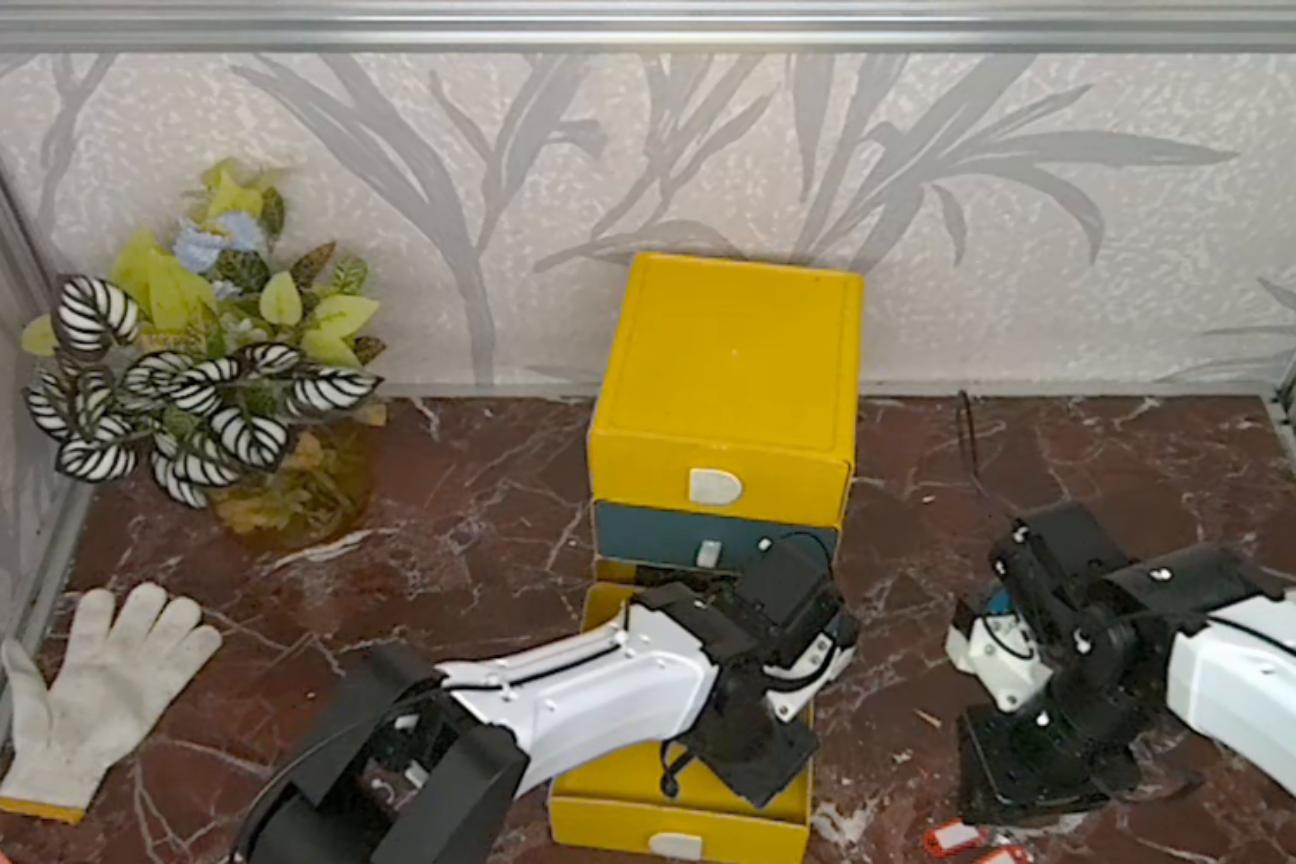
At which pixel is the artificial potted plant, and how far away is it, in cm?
(227, 363), 88.0 cm
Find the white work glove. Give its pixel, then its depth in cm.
(128, 657), 103.8 cm
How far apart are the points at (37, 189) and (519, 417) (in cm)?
46.0
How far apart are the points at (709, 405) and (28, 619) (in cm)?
64.9
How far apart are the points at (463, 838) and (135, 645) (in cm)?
61.3
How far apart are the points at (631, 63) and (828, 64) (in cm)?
15.7
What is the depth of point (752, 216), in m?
1.128
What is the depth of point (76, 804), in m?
0.951
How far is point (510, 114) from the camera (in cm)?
104.7
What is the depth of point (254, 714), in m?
1.013
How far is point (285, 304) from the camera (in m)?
0.954
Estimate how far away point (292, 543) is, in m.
1.109
